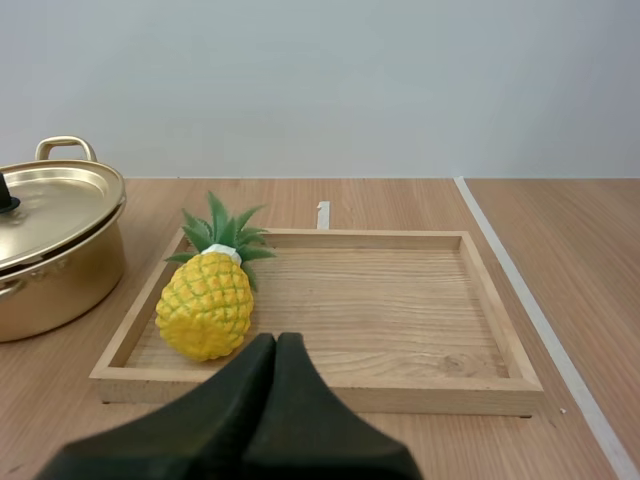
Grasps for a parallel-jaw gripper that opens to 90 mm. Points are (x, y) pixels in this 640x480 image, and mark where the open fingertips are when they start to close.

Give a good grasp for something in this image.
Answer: [[151, 321], [261, 298]]

